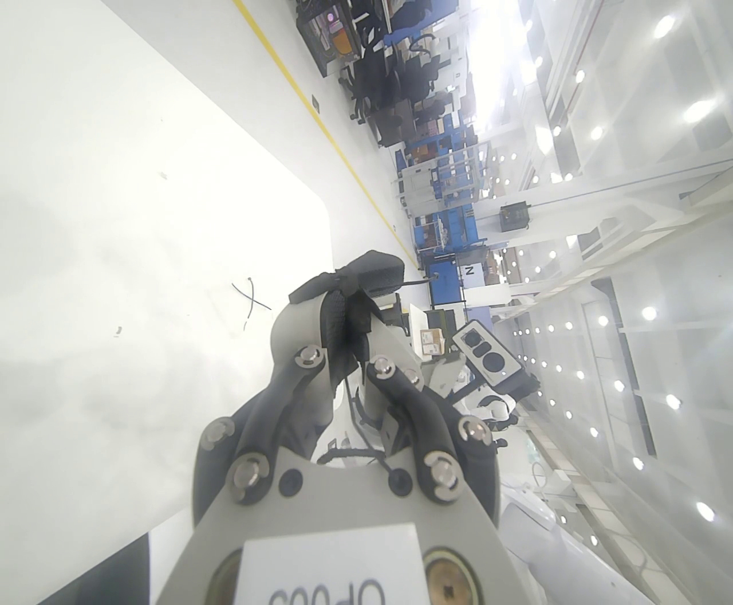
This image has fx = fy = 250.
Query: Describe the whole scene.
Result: A grey and black robot gripper reaches over a large white surface with a few thin dark strands lying on it. Beyond it is a big, bright indoor workspace with blue furniture, office chairs and a yellow line on the floor. The view is tilted sideways, so the ceiling and its many lights appear on the right.
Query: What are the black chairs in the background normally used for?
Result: Sitting on
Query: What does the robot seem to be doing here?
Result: Possibly picking up thin black pieces
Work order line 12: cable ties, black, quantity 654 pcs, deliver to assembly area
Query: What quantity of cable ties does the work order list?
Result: 654 pcs
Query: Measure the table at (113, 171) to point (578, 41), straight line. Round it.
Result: Close to 23 ft.
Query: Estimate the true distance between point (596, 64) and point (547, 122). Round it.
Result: 3 ft or so.
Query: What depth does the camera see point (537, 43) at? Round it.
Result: 15 ft from the camera.
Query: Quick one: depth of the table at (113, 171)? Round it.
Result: 1 ft from the camera.
